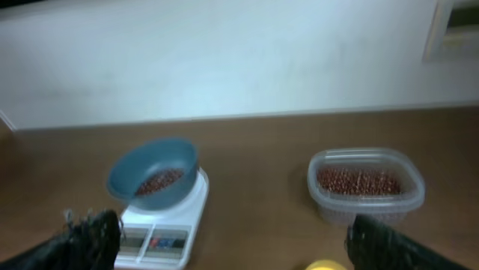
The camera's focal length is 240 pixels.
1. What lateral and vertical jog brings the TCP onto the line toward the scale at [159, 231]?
Lining the jaws up with the scale requires a translation of 13.7 cm left and 25.3 cm down.
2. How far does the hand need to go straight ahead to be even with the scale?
The axial distance from the jaws to the scale is 23.7 cm.
